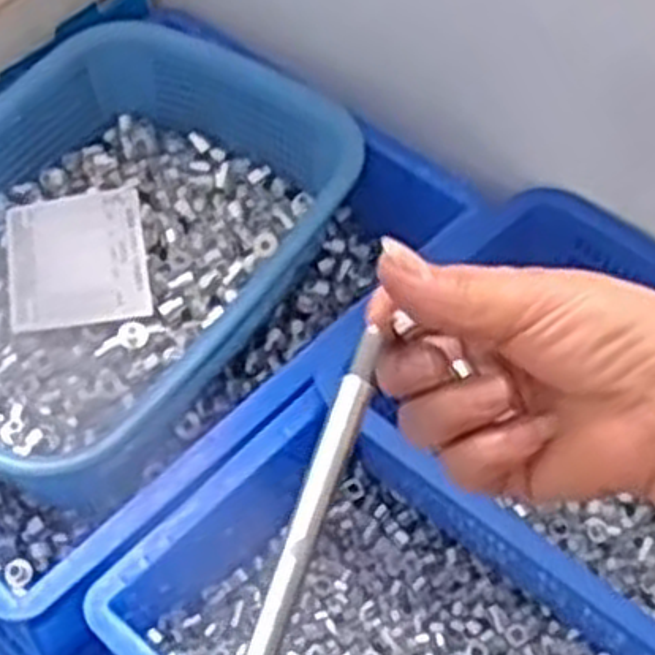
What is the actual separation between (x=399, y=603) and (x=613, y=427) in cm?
33.6

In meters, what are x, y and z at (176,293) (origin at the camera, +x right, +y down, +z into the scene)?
(-0.099, -0.021, 0.772)

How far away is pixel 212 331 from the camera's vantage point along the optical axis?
73.9 centimetres

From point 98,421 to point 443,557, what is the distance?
0.741 feet

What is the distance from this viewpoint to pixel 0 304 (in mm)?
767

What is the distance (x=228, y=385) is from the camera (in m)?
0.777

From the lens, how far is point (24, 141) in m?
0.848

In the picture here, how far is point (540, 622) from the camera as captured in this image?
0.686m

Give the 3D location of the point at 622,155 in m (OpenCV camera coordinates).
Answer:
(0.183, -0.105, 0.780)

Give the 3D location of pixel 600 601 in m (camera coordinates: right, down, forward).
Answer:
(0.135, 0.137, 0.591)

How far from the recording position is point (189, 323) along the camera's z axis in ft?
2.494

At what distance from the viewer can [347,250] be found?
2.774 feet

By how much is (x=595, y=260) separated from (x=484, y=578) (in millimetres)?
216

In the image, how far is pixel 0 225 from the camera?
81.3 centimetres

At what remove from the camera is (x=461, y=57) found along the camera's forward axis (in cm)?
81.8
